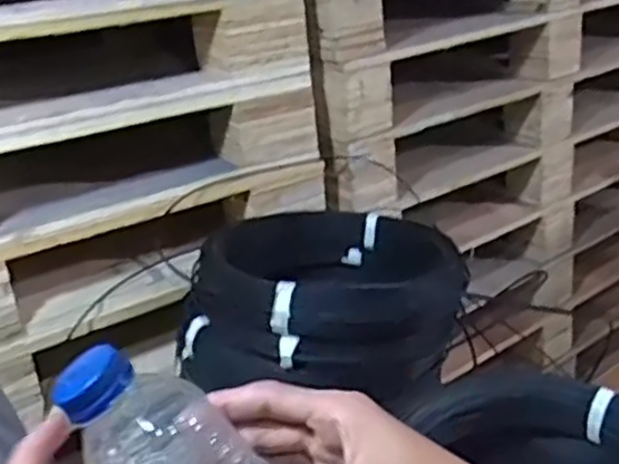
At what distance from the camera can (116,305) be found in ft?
3.193

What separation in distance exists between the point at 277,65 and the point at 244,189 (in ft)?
0.565

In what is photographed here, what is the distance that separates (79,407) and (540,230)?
126.0cm

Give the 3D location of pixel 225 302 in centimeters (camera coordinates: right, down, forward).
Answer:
(-8.7, 7.5, 78.8)

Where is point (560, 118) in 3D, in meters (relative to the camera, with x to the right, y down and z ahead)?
(0.462, -0.208, 1.340)

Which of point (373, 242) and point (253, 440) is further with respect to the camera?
point (373, 242)

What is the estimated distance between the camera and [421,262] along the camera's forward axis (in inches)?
37.72

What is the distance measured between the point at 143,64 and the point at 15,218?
372 mm

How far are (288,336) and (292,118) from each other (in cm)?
39.9

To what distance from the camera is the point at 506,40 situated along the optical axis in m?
1.373

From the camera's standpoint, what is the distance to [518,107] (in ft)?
4.390

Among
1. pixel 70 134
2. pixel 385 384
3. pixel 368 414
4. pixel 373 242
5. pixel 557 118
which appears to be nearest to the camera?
pixel 368 414

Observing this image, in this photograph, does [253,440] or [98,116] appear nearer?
[253,440]

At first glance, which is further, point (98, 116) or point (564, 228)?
point (564, 228)

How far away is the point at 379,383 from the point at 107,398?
0.498 metres

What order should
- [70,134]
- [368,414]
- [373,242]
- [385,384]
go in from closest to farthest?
[368,414], [385,384], [70,134], [373,242]

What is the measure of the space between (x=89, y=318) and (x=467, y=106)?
27.09 inches

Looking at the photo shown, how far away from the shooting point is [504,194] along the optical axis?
1447mm

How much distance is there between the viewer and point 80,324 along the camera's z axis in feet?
3.109

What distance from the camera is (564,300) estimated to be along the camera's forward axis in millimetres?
1533

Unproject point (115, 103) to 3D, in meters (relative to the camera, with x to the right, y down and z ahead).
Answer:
(-0.230, -0.154, 0.896)

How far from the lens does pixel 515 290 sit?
1357 millimetres

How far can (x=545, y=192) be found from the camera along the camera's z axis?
1445 millimetres
